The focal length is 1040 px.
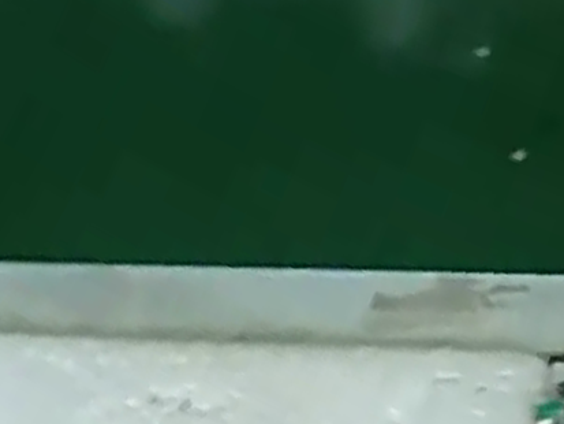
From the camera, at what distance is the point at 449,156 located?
2.136 ft

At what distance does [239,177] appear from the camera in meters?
0.688

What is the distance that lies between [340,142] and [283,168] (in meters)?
0.042

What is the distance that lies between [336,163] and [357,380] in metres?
0.279

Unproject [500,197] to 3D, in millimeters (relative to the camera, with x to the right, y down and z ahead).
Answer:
(137, -9, 641)

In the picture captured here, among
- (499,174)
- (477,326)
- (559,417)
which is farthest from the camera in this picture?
(499,174)

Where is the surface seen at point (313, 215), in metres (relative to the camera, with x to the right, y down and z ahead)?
(0.021, 0.002, 0.680)

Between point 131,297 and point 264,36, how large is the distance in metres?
0.259

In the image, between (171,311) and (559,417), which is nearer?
(559,417)

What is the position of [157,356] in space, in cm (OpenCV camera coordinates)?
(-5.0, 5.8, 42.7)

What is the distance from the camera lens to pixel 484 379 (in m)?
0.408

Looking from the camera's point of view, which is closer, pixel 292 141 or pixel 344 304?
pixel 344 304

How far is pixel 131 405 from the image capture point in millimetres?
408

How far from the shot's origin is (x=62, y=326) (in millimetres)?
440

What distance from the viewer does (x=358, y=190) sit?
26.43 inches

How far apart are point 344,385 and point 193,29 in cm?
32.0

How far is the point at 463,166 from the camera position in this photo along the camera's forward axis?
648 mm

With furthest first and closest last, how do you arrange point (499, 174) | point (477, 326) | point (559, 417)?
1. point (499, 174)
2. point (477, 326)
3. point (559, 417)

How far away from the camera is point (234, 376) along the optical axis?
417 mm

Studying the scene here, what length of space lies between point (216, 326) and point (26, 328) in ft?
0.253

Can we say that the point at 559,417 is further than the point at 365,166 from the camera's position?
No

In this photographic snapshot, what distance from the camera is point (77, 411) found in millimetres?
409

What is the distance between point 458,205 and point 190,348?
0.899 ft
